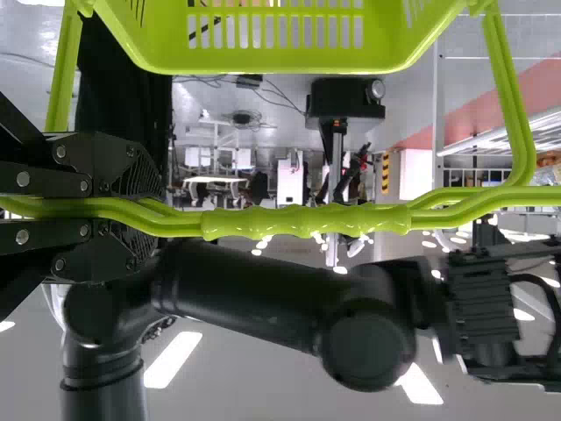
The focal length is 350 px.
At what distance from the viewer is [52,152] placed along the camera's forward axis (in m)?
0.14

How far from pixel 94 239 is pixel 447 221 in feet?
0.56

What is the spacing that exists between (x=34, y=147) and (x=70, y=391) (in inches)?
11.56

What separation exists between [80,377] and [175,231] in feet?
0.86

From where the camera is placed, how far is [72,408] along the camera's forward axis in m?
0.32

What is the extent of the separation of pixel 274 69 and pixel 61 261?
0.26 m

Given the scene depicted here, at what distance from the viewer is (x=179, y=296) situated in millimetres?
311

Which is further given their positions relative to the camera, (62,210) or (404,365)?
(404,365)

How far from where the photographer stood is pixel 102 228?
0.17 metres

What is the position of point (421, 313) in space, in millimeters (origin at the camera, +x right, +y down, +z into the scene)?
(112, 85, 273)

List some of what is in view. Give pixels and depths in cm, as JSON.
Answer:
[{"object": "basket handle", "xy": [307, 222], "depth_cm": 16.3}]

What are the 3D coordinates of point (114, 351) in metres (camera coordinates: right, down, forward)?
(-0.159, 0.139, 0.329)

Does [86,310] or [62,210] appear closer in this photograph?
[62,210]

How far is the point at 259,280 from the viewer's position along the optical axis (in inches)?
11.74

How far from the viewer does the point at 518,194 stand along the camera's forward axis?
0.17 meters

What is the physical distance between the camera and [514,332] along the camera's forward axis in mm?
249

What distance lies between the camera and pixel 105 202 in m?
0.16
